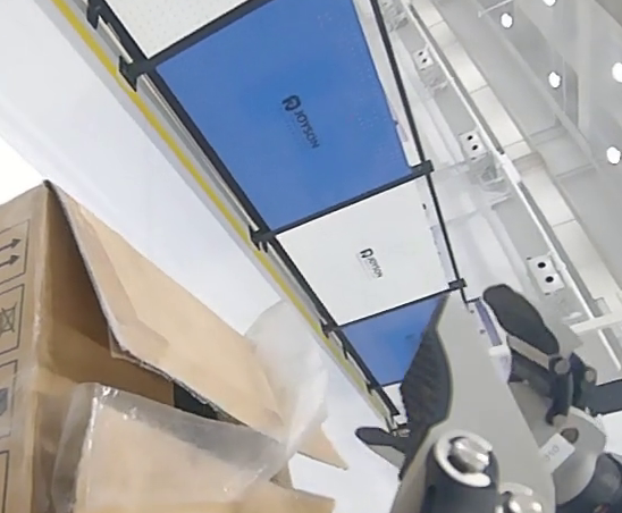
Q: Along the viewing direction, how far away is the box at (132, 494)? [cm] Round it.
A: 21 cm
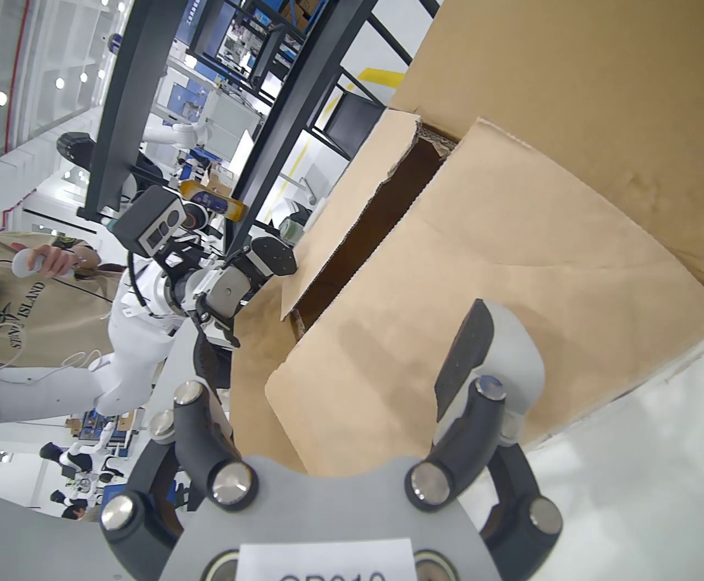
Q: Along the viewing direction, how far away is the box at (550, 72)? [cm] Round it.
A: 13 cm
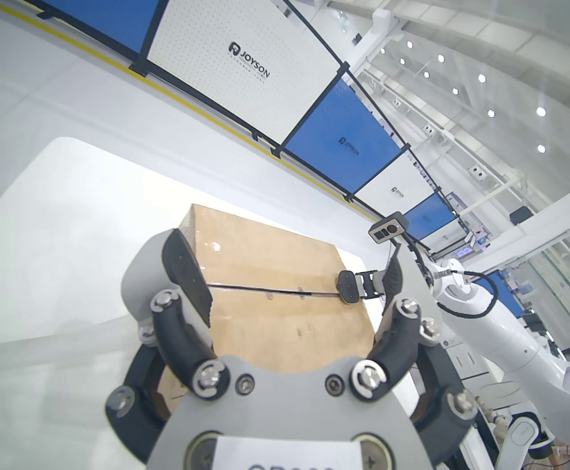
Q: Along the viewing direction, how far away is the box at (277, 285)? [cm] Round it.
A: 28 cm
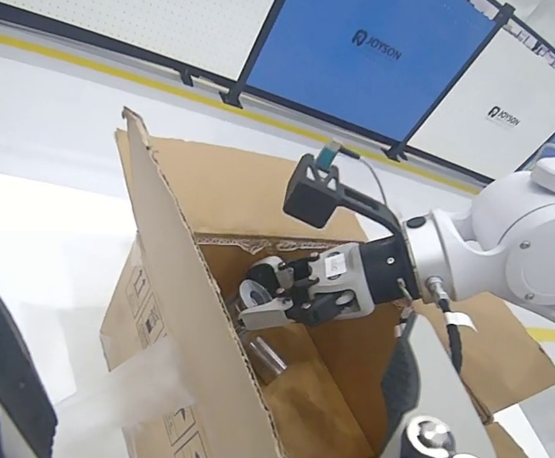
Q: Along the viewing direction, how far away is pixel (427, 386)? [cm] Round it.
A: 10 cm
